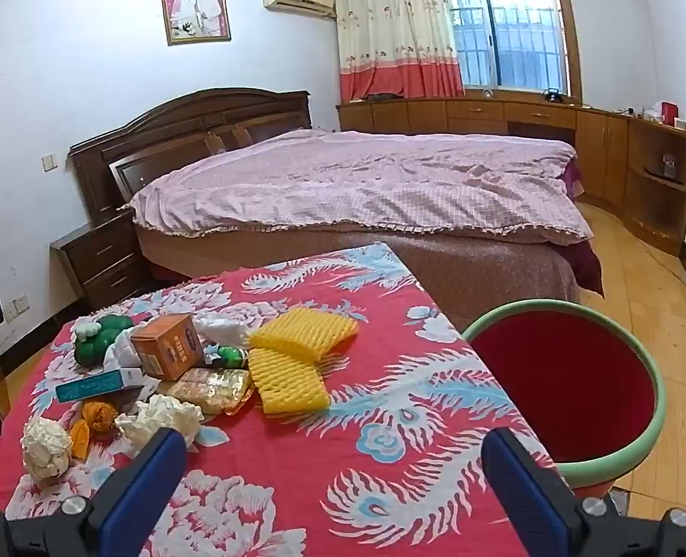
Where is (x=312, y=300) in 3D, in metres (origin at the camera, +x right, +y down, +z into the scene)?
(-0.037, 0.026, 0.426)

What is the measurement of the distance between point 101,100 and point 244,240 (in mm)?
1548

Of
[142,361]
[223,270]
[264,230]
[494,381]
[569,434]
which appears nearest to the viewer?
[494,381]

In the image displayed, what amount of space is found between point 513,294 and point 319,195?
636 mm

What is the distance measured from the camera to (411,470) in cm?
20.8

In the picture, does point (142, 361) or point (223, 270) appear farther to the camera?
point (223, 270)

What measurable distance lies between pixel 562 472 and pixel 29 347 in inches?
91.63

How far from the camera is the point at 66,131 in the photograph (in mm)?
1475

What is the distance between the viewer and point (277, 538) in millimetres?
173

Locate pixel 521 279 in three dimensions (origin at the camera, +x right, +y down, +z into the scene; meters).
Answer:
(0.389, -0.007, 0.719)

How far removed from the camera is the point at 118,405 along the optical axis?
0.29 metres

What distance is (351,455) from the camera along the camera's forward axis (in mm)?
226

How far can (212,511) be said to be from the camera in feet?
0.63

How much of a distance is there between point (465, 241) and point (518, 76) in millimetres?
3074

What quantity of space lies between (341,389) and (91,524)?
246mm

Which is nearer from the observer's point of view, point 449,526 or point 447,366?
point 449,526

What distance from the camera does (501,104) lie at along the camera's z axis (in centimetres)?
253.4

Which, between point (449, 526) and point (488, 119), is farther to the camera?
point (488, 119)

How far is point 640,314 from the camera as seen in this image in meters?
1.12

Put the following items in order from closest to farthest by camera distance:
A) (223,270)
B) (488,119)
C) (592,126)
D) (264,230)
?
(264,230)
(223,270)
(592,126)
(488,119)

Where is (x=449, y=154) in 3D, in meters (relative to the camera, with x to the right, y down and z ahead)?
(0.485, -0.579, 1.529)

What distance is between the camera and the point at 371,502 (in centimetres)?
19.0

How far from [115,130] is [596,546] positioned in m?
2.38
